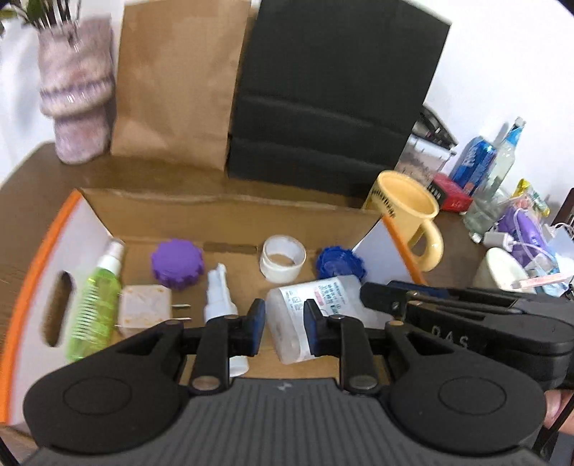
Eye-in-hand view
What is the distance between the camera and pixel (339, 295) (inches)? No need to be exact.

9 in

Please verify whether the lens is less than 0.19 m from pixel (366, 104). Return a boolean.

false

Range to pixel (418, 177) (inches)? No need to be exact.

17 in

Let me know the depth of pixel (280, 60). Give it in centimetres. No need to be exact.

28 cm

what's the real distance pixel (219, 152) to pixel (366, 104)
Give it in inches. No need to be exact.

9 in

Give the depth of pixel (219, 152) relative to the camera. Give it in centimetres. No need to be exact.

38 cm

